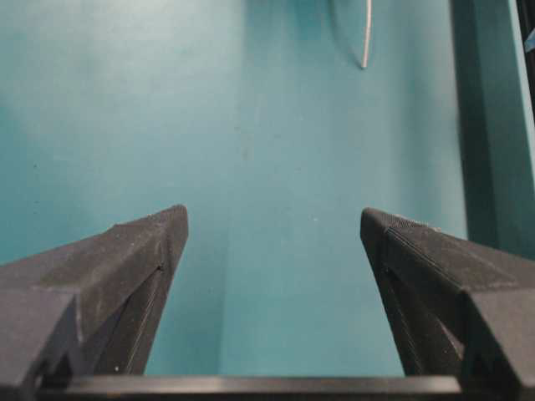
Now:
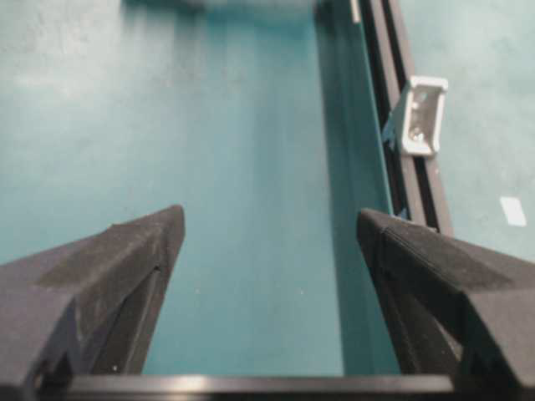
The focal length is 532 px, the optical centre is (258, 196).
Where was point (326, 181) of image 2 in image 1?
[454, 97]
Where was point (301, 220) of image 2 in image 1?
[426, 142]
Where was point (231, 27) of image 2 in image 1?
out of view
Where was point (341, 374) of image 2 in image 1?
hidden
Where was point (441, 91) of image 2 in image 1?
out of view
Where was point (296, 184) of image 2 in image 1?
[420, 100]
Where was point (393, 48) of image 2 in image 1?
out of view
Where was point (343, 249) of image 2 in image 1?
[473, 176]
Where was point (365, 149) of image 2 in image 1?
[500, 58]
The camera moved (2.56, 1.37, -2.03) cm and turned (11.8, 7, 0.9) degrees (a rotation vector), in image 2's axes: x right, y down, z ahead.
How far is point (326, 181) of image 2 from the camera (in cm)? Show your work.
Same point in image 1: (454, 97)
Lens distortion: small
Corrected for the turn = (454, 97) rotated by (-11.8, -7, -0.9) degrees = (380, 207)
Shift in x = 380 - 326 = 54 px
Pixels from centre = 380 - 258 = 122 px
Depth = (focal length * move right - pixels from centre * move ahead) / shift = (532 * 2.56 - 122 * (-2.03)) / 54 = (1361.92 - (-247.66)) / 54 = 1609.58 / 54 = 29.8 cm
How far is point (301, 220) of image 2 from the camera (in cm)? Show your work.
Same point in image 1: (426, 142)
Lens distortion: small
Corrected for the turn = (426, 142) rotated by (-11.8, -7, -0.9) degrees = (357, 250)
Shift in x = 357 - 301 = 56 px
Pixels from centre = 357 - 258 = 99 px
Depth = (focal length * move right - pixels from centre * move ahead) / shift = (532 * 2.56 - 99 * (-2.03)) / 56 = (1361.92 - (-200.97)) / 56 = 1562.89 / 56 = 27.9 cm
